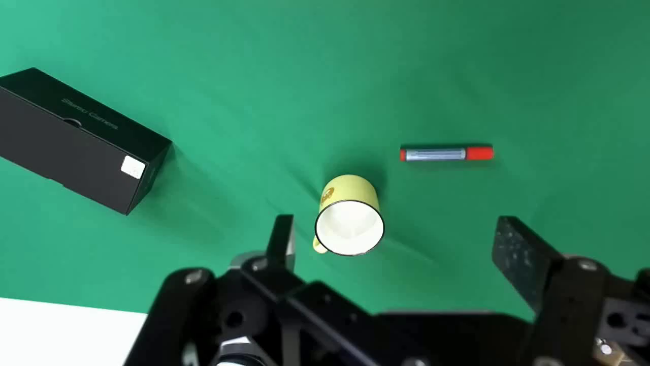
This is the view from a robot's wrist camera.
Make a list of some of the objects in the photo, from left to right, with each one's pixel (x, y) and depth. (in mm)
black camera box: [50, 128]; 467 mm
yellow enamel mug: [349, 221]; 590 mm
red marker pen: [480, 153]; 525 mm

